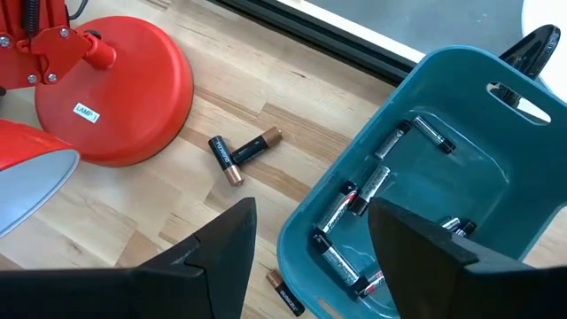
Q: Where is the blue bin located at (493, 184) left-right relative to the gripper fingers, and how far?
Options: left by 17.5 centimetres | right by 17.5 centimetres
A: right by 17.5 centimetres
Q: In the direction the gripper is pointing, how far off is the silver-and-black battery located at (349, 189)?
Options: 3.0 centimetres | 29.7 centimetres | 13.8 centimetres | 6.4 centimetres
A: 13.8 centimetres
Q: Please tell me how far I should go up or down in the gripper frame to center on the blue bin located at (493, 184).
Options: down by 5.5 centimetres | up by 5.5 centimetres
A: down by 5.5 centimetres
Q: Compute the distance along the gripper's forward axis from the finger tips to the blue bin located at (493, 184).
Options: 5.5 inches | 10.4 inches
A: 5.5 inches
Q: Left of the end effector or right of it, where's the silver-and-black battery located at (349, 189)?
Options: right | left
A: right
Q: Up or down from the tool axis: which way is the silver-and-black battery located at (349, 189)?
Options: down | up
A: down
